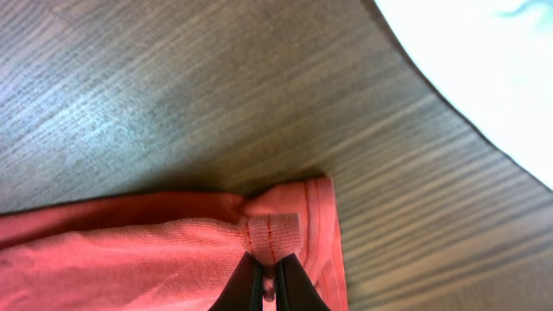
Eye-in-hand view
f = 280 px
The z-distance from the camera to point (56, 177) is 6.7 inches.
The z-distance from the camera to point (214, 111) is 6.0 inches.
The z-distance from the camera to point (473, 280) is 7.8 inches.
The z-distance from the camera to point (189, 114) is 6.0 inches.
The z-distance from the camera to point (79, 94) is 5.9 inches.
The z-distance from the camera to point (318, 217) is 6.4 inches.
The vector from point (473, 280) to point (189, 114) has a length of 8.9 inches.
